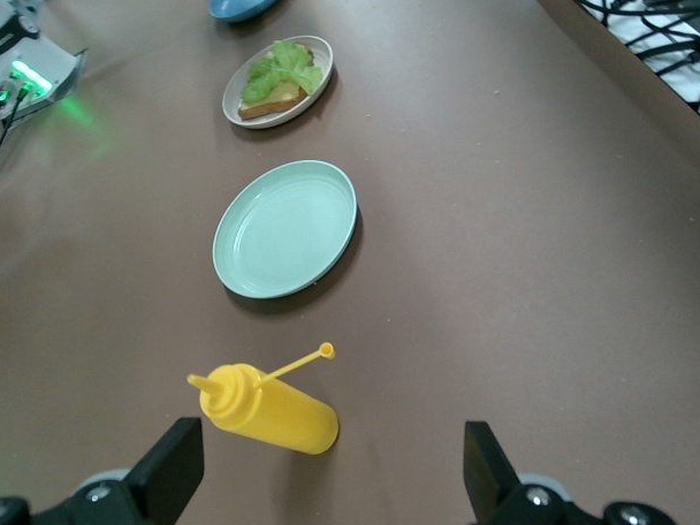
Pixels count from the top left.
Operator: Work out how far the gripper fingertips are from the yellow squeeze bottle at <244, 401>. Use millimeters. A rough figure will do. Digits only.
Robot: 161
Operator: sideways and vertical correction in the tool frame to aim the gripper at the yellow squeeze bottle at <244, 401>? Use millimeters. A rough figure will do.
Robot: left 71, down 48
